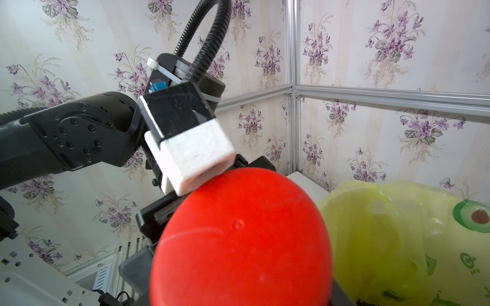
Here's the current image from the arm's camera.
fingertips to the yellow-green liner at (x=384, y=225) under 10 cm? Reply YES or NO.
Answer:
NO.
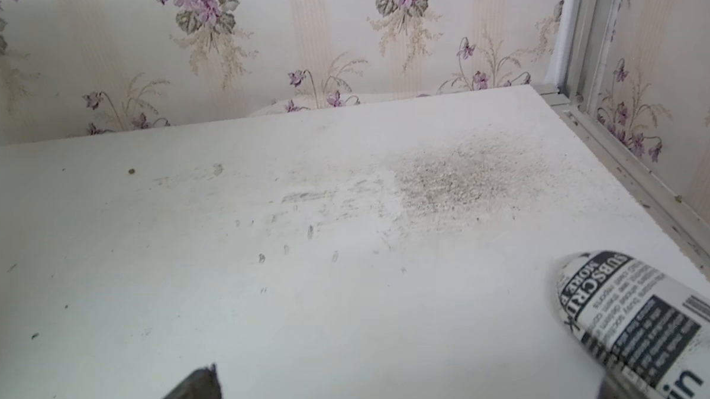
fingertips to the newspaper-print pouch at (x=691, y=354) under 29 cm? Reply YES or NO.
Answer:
YES.
